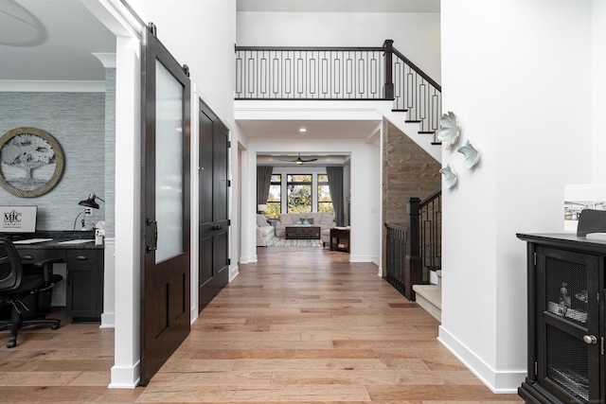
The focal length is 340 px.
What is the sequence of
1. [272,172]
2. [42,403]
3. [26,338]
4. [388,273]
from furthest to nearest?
1. [272,172]
2. [388,273]
3. [26,338]
4. [42,403]

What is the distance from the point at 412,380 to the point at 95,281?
3.07 meters

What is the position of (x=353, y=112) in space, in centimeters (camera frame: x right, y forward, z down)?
(85, 567, -151)

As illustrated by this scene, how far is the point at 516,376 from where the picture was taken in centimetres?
212

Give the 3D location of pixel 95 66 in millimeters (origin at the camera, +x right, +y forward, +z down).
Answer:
(-2258, 3672, -1471)

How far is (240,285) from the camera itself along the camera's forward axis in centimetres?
500

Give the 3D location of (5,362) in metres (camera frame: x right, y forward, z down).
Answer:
(-2.25, 2.55, 1.22)

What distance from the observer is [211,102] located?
4172 mm

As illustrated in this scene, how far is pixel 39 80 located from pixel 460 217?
484cm

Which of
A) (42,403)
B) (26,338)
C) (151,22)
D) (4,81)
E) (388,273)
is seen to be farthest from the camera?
(388,273)

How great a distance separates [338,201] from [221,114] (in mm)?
9344

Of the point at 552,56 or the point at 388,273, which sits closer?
the point at 552,56

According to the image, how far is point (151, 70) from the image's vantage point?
2256 millimetres

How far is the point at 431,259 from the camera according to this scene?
17.0 feet

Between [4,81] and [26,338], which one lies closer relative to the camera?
[26,338]

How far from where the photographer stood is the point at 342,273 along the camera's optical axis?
19.1 ft

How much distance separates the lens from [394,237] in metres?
5.39

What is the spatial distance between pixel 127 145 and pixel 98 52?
6.18ft

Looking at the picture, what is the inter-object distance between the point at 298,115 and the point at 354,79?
1546 mm

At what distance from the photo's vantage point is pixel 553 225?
2.12m

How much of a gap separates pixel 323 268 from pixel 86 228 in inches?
153

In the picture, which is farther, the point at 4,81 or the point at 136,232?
the point at 4,81

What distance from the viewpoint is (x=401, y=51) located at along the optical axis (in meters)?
7.18
